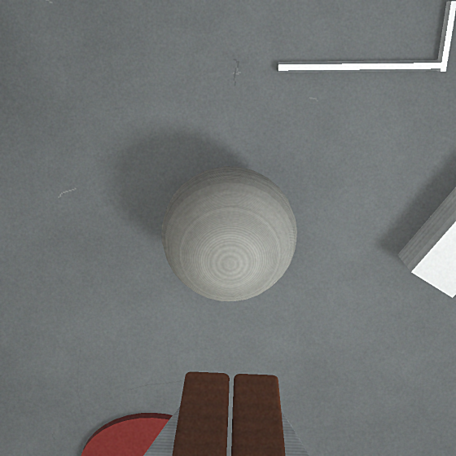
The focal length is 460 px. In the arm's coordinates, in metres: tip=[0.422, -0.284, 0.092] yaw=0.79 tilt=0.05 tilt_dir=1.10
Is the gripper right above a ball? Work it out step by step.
Ball: at (229, 234)
Spot straight below the gripper: (227, 233)
Error right in the picture ≈ 0.001 m
Error up in the picture ≈ -0.001 m
Picture right, in the arm's axes = (cos(yaw), sin(yaw)) = (cos(0.79), sin(0.79)) = (0.704, 0.710)
Picture up, in the arm's axes = (-sin(yaw), cos(yaw)) = (-0.710, 0.704)
Move = error right × picture right + error up × picture up = 0.001 × (0.704, 0.710) + (-0.001) × (-0.710, 0.704) = (0.001, 0.000) m
Target = tip + move = (0.422, -0.284) + (0.001, 0.000) = (0.423, -0.284) m
Distance to move = √(0.001² + 0.000²) = 0.001 m
Lined up (within 0.02 m)? 0.001 < 0.02, so yes
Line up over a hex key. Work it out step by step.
Hex key: at (383, 63)
Spot straight below the gripper: (227, 233)
Error right in the picture ≈ 0.065 m
Error up in the picture ≈ 0.057 m
Picture right, in the arm's axes = (cos(yaw), sin(yaw)) = (cos(0.79), sin(0.79)) = (0.704, 0.710)
Picture up, in the arm's axes = (-sin(yaw), cos(yaw)) = (-0.710, 0.704)
Move = error right × picture right + error up × picture up = 0.065 × (0.704, 0.710) + 0.057 × (-0.710, 0.704) = (0.005, 0.086) m
Target = tip + move = (0.422, -0.284) + (0.005, 0.086) = (0.427, -0.198) m
Distance to move = √(0.005² + 0.086²) = 0.086 m
Already lined up (within 0.02 m)? 0.086 ≥ 0.02, so no
